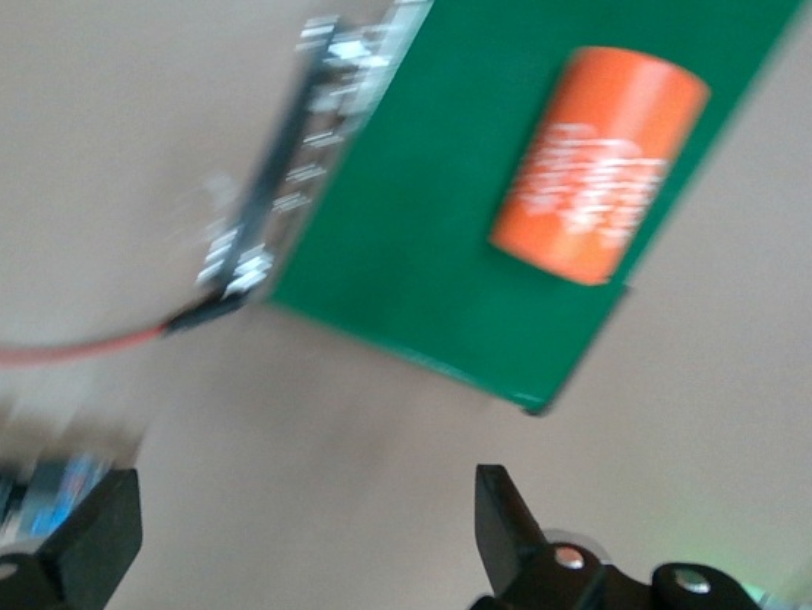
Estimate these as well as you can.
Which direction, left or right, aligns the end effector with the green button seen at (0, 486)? left
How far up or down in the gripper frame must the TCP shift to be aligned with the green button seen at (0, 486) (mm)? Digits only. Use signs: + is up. -63
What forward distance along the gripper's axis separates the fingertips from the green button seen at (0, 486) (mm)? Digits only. 122
